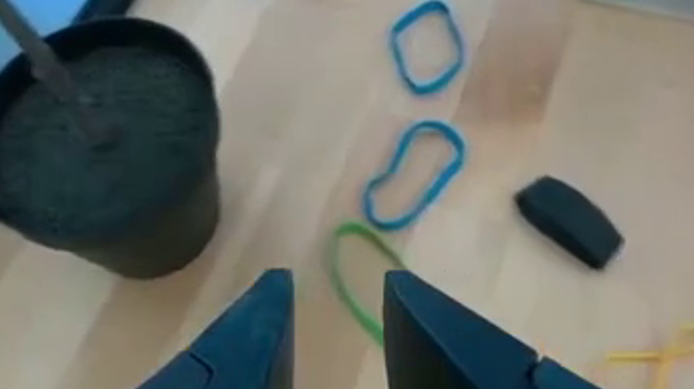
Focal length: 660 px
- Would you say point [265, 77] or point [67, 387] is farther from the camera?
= point [265, 77]
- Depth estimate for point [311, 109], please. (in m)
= 0.400
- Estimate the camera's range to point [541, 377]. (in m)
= 0.072
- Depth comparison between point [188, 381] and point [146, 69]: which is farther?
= point [146, 69]
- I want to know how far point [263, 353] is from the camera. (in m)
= 0.074
